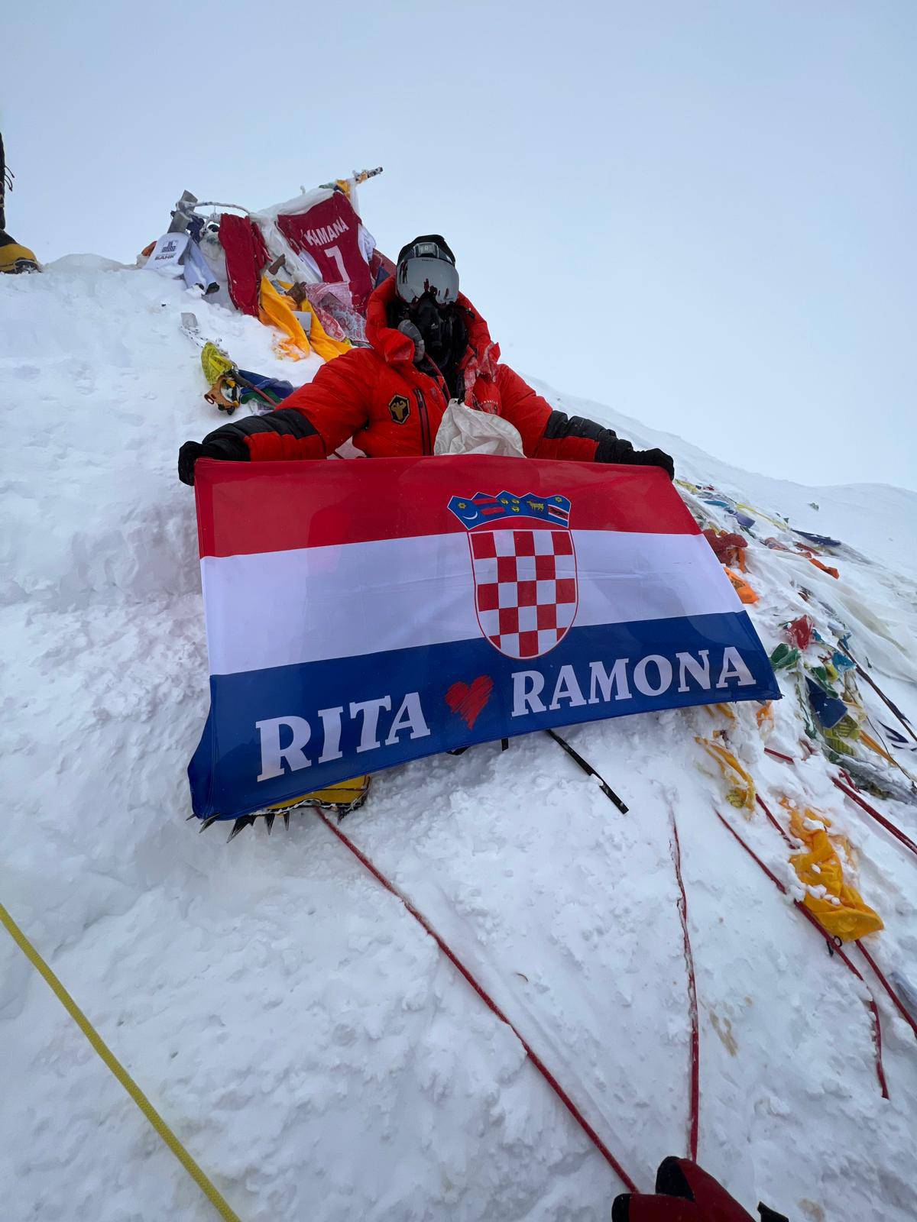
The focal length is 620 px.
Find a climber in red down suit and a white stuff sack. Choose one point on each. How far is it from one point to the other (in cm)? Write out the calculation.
Climber in red down suit: pixel (413, 388), depth ~ 195.2 cm
White stuff sack: pixel (476, 433), depth ~ 191.5 cm
Gap in the image plane ~ 25.0 cm
Depth gap = 195.2 - 191.5 = 3.7 cm
Total distance = sqrt(gap in the image plane**2 + depth gap**2) = sqrt(25.0**2 + 3.7**2) = 25.3 cm
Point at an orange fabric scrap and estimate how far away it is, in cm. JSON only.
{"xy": [828, 880], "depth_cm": 149.6}
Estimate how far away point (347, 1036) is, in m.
1.099
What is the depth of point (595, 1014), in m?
1.200
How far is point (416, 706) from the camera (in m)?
1.455
